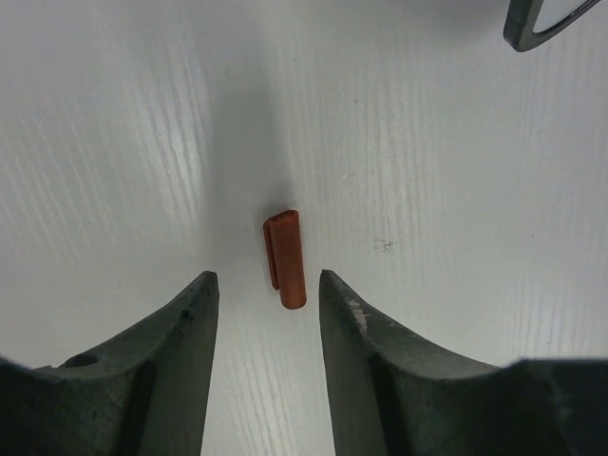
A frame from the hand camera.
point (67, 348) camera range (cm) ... 18
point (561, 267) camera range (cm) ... 19
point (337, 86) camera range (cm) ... 15
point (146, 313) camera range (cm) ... 18
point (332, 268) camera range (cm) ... 18
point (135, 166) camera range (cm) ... 15
